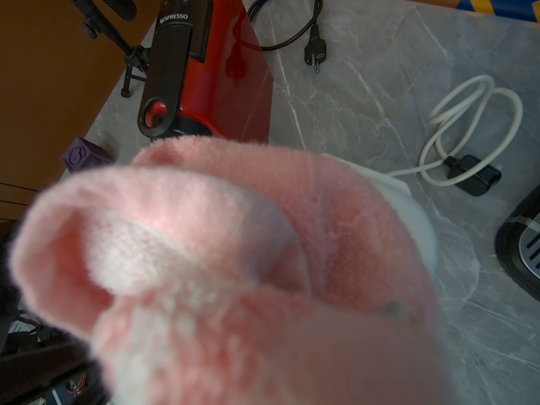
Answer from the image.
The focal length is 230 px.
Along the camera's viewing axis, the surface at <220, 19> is 9.6in out.
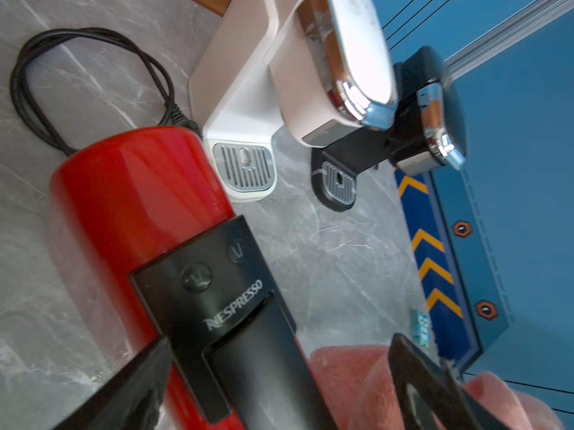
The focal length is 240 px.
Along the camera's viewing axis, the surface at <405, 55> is 25.1in out.
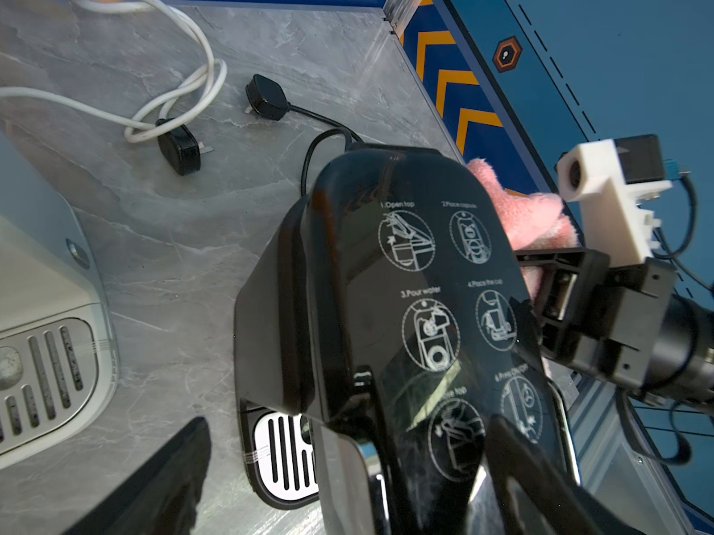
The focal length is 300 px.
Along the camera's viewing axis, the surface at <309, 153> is 15.4in out.
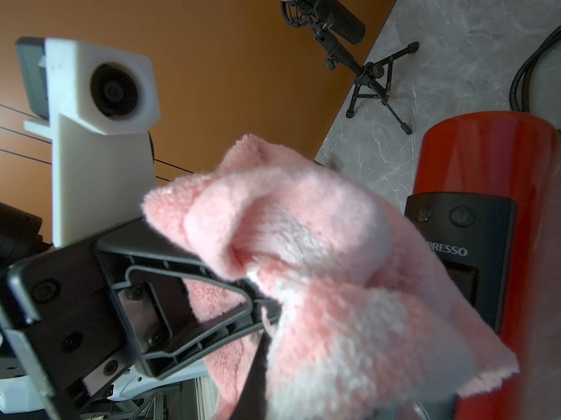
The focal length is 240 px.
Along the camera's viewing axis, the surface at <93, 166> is 4.5in out.
